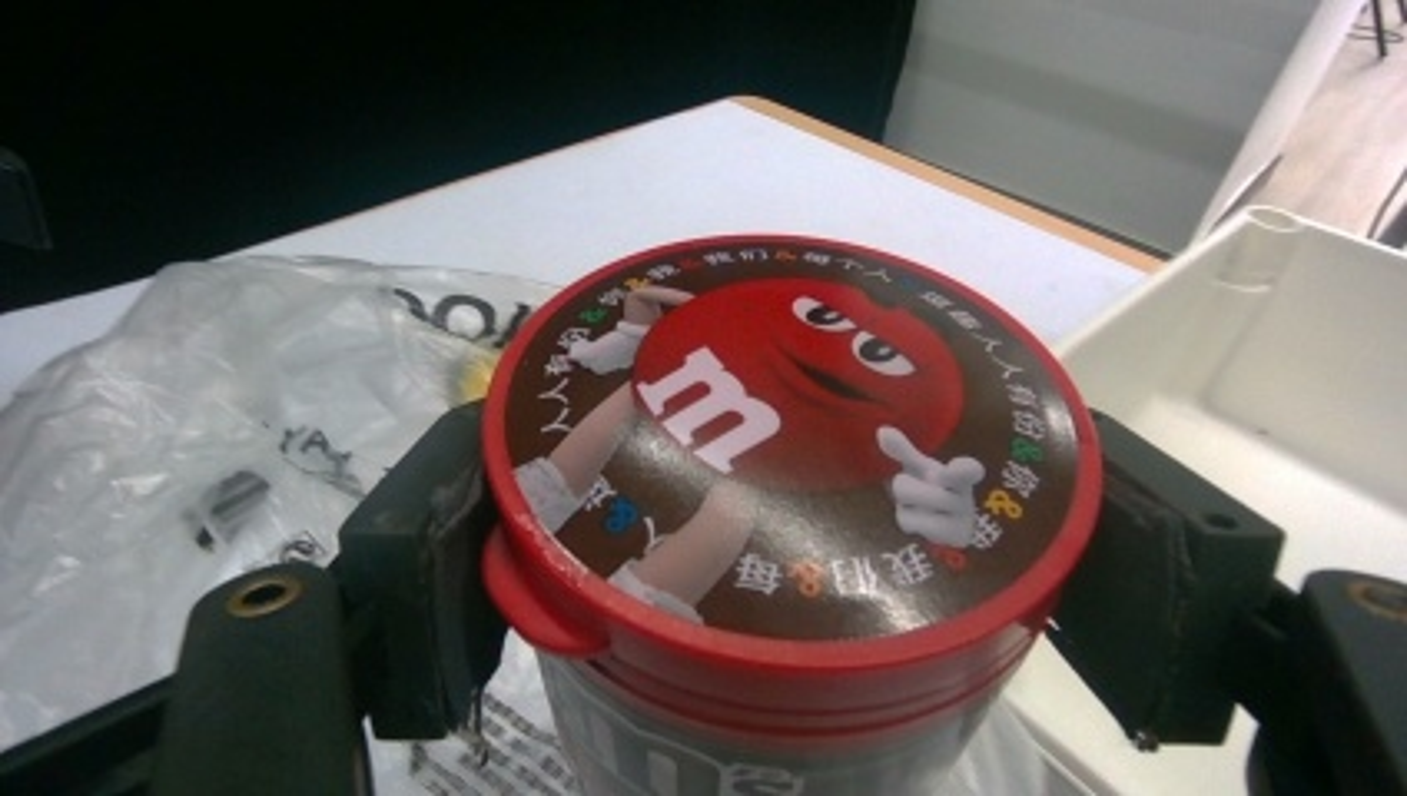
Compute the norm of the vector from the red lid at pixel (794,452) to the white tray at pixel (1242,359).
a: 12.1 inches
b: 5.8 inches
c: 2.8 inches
a
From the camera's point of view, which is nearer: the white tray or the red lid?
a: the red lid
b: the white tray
a
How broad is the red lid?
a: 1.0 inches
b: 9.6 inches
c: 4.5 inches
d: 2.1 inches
d
